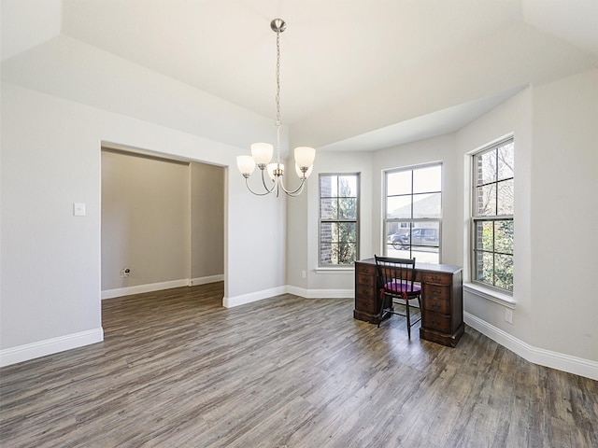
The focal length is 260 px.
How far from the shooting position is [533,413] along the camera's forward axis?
1719 millimetres

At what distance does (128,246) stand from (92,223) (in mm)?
2140

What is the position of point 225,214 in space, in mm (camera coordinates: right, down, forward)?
(-1112, -149, 3947)

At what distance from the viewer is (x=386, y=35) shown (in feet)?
7.28

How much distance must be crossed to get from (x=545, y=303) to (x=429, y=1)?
266 centimetres

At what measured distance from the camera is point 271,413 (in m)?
1.73

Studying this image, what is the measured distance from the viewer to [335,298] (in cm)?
436

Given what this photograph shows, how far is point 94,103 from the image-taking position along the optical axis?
2678 mm

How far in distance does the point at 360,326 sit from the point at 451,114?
266 cm

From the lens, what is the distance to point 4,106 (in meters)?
2.27

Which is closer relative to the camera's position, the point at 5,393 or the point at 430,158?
the point at 5,393

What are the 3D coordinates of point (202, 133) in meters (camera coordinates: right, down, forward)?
(-1.31, -1.24, 3.53)

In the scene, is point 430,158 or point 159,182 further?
point 159,182

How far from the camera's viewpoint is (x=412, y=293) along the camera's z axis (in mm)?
2916

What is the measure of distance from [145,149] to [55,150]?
81 centimetres

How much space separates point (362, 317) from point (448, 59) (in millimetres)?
2981

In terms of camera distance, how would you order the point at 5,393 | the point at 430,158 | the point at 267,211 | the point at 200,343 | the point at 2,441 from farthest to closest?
the point at 267,211 → the point at 430,158 → the point at 200,343 → the point at 5,393 → the point at 2,441

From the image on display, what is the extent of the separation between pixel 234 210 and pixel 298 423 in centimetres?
295

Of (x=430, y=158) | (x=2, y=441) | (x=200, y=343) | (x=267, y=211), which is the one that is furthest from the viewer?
(x=267, y=211)

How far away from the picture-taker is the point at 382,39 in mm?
2266

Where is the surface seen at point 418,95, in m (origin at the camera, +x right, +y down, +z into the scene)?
(1.29, -1.39, 2.82)

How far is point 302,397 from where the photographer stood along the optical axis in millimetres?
1896

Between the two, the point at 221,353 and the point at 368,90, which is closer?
the point at 221,353
